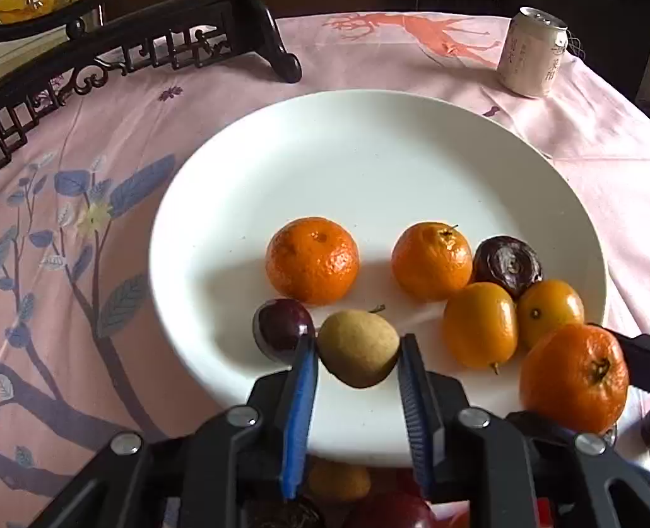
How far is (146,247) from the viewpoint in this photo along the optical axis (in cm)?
22.9

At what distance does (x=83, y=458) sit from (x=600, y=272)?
29.7 centimetres

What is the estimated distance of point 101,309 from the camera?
0.206 meters

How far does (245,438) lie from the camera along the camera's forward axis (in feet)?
0.250

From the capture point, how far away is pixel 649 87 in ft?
3.199

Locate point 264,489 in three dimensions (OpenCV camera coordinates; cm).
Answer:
(-1.3, 4.6, 6.8)

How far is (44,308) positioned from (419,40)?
1.588 ft

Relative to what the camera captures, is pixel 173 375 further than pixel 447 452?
Yes

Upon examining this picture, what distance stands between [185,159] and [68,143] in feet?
0.488

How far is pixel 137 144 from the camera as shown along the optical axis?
0.296 metres

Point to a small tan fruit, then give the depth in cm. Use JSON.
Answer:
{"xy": [358, 348], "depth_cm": 11.1}

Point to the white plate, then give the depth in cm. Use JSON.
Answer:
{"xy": [375, 142], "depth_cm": 27.6}

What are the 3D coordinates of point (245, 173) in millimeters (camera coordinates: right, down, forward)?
(-53, -59, 247)

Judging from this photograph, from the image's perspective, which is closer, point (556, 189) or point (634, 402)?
point (634, 402)

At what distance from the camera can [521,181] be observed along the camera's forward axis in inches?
9.50

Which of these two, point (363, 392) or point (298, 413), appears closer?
point (298, 413)

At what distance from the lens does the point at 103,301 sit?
20.9cm

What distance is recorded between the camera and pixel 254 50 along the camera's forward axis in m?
0.383

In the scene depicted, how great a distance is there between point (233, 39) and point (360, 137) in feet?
0.689

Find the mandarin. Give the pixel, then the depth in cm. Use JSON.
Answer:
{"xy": [575, 376], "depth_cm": 9.1}
